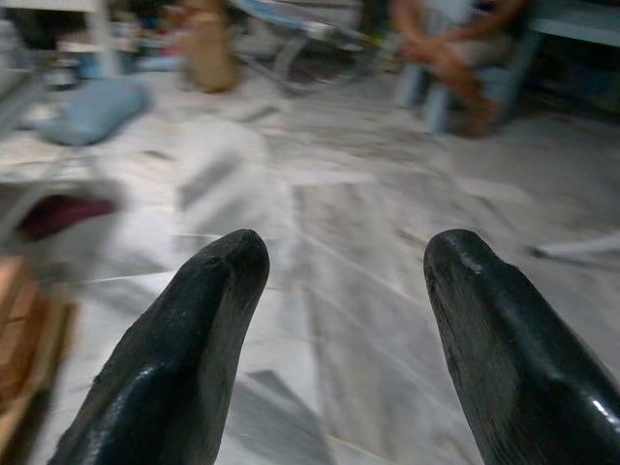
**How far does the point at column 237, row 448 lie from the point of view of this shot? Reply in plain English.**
Depth: 75.9 cm.

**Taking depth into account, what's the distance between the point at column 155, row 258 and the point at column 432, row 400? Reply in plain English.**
76.7 cm or so.

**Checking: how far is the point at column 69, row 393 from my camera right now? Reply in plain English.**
79.8 cm from the camera.

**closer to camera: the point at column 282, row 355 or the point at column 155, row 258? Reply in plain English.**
Pretty sure it's the point at column 282, row 355.

